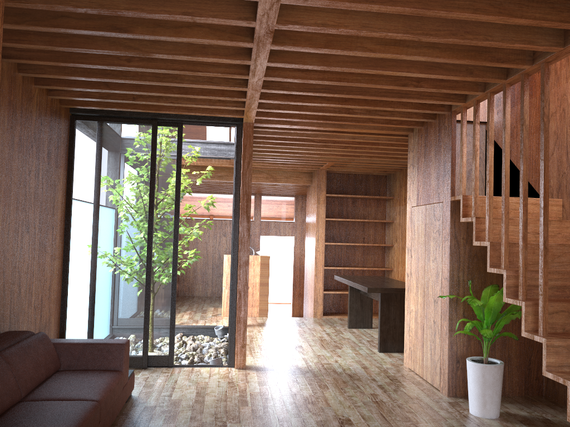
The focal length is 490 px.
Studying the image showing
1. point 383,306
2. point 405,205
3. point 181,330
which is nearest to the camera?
point 383,306

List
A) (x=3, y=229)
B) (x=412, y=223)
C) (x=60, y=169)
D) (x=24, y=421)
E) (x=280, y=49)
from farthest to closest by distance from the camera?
(x=412, y=223)
(x=60, y=169)
(x=3, y=229)
(x=280, y=49)
(x=24, y=421)

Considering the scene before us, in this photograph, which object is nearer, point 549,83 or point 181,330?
point 549,83

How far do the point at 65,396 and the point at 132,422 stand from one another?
615 millimetres

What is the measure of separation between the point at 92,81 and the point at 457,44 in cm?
259

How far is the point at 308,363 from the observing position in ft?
15.8

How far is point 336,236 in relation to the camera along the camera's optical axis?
26.5 ft

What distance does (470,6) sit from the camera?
2305mm

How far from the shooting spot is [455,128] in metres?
4.00

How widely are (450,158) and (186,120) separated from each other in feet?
7.85

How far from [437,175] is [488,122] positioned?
82 centimetres

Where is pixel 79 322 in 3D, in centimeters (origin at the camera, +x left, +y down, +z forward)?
(191, 95, 442)

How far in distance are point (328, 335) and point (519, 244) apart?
357 centimetres

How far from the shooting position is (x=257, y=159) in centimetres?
698

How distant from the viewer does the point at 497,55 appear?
9.57ft

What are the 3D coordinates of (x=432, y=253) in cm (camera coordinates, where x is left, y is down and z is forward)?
(-121, 33, 429)

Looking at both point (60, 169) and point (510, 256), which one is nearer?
point (510, 256)

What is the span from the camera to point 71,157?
4449 mm

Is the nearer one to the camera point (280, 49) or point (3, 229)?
point (280, 49)

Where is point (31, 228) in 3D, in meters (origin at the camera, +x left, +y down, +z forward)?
(1.95, 0.09, 3.68)

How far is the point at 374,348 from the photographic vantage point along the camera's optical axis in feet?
18.3

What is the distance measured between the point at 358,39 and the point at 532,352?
2908 millimetres

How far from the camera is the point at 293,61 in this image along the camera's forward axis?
3042 mm
